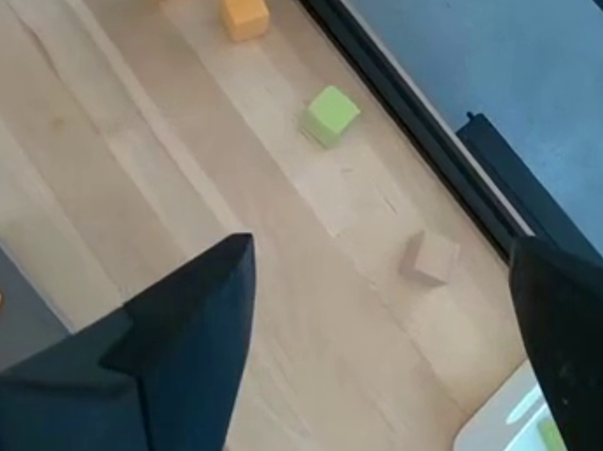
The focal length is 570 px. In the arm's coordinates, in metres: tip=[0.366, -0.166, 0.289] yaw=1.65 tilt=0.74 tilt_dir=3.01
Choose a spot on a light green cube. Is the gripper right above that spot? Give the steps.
Light green cube: at (332, 112)
Spot straight below the gripper: (257, 356)
Offset right in the image ≈ 0.045 m
Offset up in the image ≈ 0.172 m
Image right, in the arm's axes = (cos(yaw), sin(yaw)) = (cos(1.65), sin(1.65)) = (-0.079, 0.997)
Image up, in the arm's axes = (-sin(yaw), cos(yaw)) = (-0.997, -0.079)
Move = offset right × image right + offset up × image up = 0.045 × (-0.079, 0.997) + 0.172 × (-0.997, -0.079) = (-0.175, 0.031) m
Target = tip + move = (0.366, -0.166) + (-0.175, 0.031) = (0.191, -0.135) m
Distance to move = √((-0.175)² + 0.031²) = 0.178 m
Lined up (within 0.02 m)? 0.178 ≥ 0.02, so no
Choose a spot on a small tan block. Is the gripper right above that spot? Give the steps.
Small tan block: at (243, 2)
Spot straight below the gripper: (257, 356)
Offset right in the image ≈ -0.026 m
Offset up in the image ≈ 0.257 m
Image right, in the arm's axes = (cos(yaw), sin(yaw)) = (cos(1.65), sin(1.65)) = (-0.079, 0.997)
Image up, in the arm's axes = (-sin(yaw), cos(yaw)) = (-0.997, -0.079)
Move = offset right × image right + offset up × image up = -0.026 × (-0.079, 0.997) + 0.257 × (-0.997, -0.079) = (-0.254, -0.046) m
Target = tip + move = (0.366, -0.166) + (-0.254, -0.046) = (0.112, -0.212) m
Distance to move = √((-0.254)² + (-0.046)²) = 0.258 m
Lined up (within 0.02 m)? 0.258 ≥ 0.02, so no
